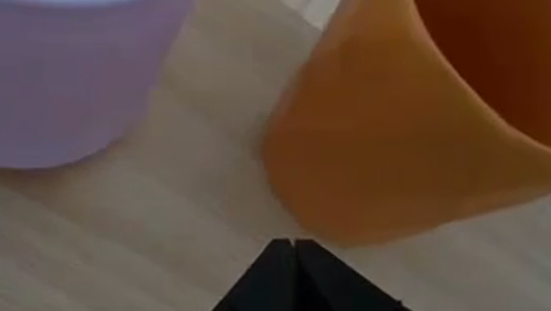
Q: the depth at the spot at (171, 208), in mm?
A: 177
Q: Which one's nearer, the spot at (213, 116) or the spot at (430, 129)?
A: spot at (430, 129)
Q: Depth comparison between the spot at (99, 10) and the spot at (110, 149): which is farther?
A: spot at (110, 149)
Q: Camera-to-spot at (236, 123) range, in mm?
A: 201
